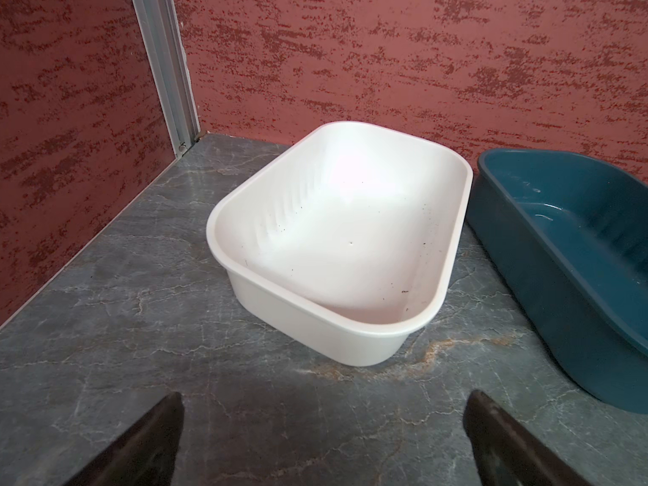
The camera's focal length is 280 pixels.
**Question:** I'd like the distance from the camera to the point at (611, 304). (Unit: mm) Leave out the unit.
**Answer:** 253

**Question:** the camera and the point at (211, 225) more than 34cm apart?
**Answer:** no

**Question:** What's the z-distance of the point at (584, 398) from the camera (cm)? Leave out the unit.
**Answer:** 19.7

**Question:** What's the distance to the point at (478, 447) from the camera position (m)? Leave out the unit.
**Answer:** 0.086

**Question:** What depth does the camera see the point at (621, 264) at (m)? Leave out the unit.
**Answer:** 0.286

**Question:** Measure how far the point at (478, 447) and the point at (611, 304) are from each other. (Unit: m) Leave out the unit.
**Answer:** 0.267

